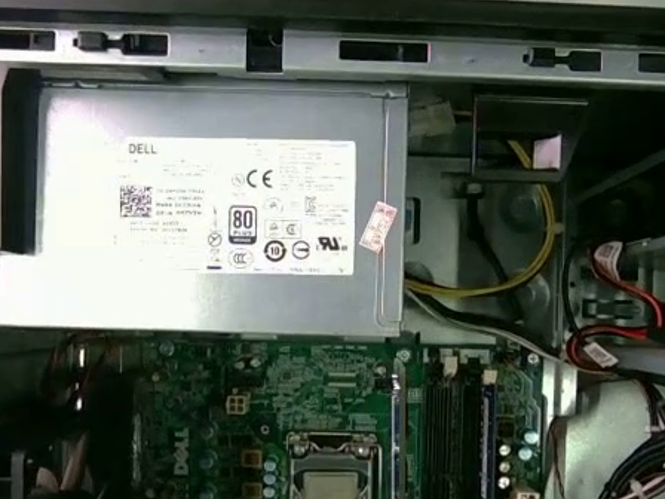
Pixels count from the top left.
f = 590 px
The overall length of the big white label works out to 7.4 cm.
Side to side, the width of the big white label is about 4.2 cm.
The distance between the lens and the big white label is 18.6 cm.
The scene depth at the green board is 32.9 cm.
The distance separating the green board near column 180, row 409 and the grey power box near column 189, row 293 is roughly 16.0 cm.
